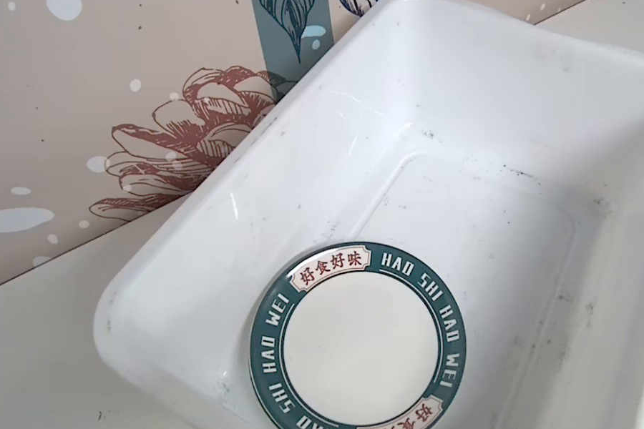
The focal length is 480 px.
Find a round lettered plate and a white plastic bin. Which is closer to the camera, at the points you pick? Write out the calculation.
Round lettered plate: pixel (358, 329), depth ≈ 41.9 cm
White plastic bin: pixel (481, 141), depth ≈ 54.6 cm
Comparison: 41.9 < 54.6
Closer to the camera: round lettered plate
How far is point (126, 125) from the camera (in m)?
0.462
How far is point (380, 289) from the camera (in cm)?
44.0
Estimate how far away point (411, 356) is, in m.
0.406
